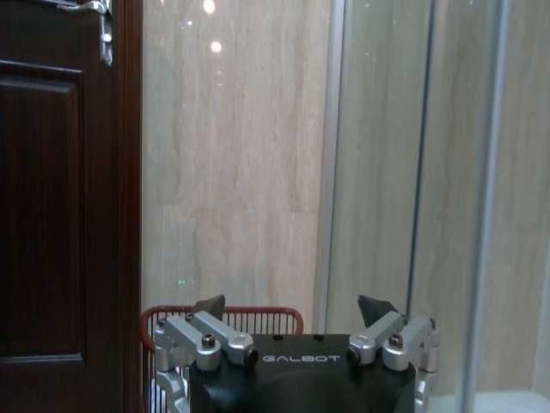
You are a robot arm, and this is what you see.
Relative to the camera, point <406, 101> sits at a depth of 48.6 cm.
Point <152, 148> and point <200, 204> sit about 16.1 cm from each other.
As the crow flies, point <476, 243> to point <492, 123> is 11.9 cm.
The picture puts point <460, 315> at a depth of 38.3 cm.
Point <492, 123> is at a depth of 35.8 cm.
